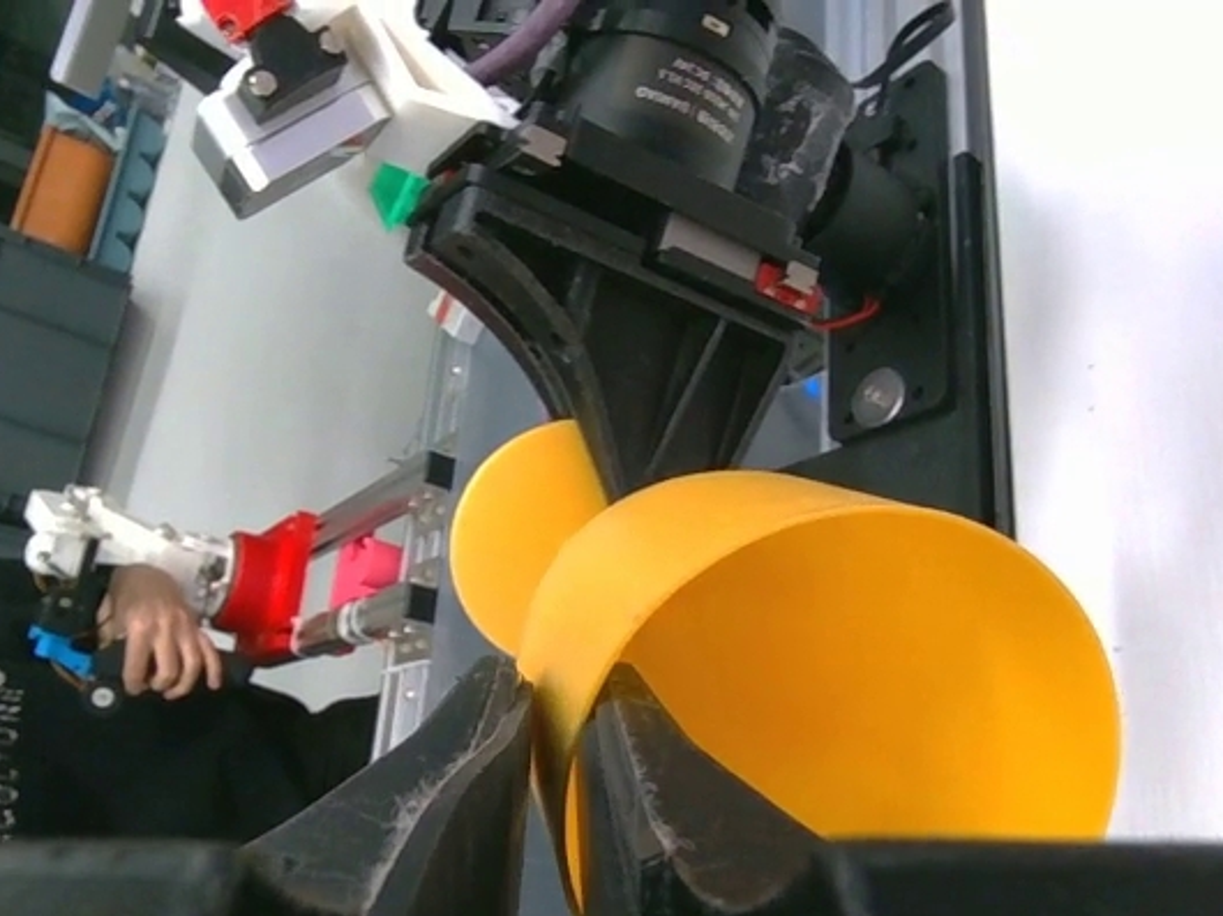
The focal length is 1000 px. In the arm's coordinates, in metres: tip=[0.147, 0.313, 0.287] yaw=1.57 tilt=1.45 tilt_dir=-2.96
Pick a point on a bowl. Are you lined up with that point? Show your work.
Bowl: at (845, 647)
Going straight down, the gripper lands at: (761, 723)
Offset right in the image ≈ 0.015 m
Offset up in the image ≈ 0.011 m
Image right, in the arm's axes = (cos(yaw), sin(yaw)) = (cos(1.57), sin(1.57)) = (0.001, 1.000)
Image up, in the arm's axes = (-sin(yaw), cos(yaw)) = (-1.000, 0.001)
Move = offset right × image right + offset up × image up = 0.015 × (0.001, 1.000) + 0.011 × (-1.000, 0.001) = (-0.011, 0.015) m
Goal = tip + move = (0.147, 0.313) + (-0.011, 0.015) = (0.136, 0.328) m
Distance to move = √((-0.011)² + 0.015²) = 0.019 m
Lined up (within 0.02 m)? 0.019 < 0.02, so yes
